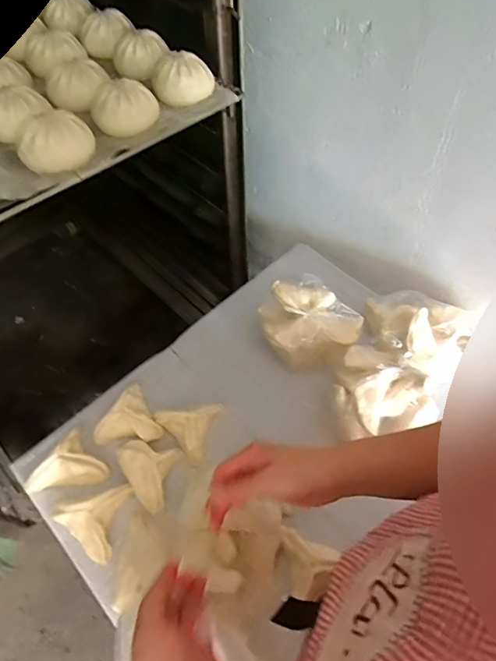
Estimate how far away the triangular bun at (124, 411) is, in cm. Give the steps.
Edge pixels: (94, 430), (164, 430)
Real size ≈ 11.5 cm
Apparent size = 164 - 94 = 70 px
Focal length ≈ 440 px
Depth = focal length * real size / apparent size = 440 * 11.5 / 70 = 72.3 cm
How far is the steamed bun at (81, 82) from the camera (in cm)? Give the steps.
Edge pixels: (90, 58), (58, 108)
Real size ≈ 8.1 cm
Apparent size = sqrt((90 - 58)^2 + (108 - 58)^2) = 59 px
Depth = focal length * real size / apparent size = 440 * 8.1 / 59 = 60.4 cm
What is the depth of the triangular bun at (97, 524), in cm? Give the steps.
Edge pixels: (126, 483), (98, 564)
Real size ≈ 12.5 cm
Apparent size = sqrt((126 - 98)^2 + (564 - 483)^2) = 86 px
Depth = focal length * real size / apparent size = 440 * 12.5 / 86 = 64.0 cm
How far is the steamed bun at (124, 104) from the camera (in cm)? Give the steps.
Edge pixels: (90, 110), (160, 110)
Real size ≈ 9.0 cm
Apparent size = 160 - 90 = 70 px
Depth = focal length * real size / apparent size = 440 * 9.0 / 70 = 56.6 cm
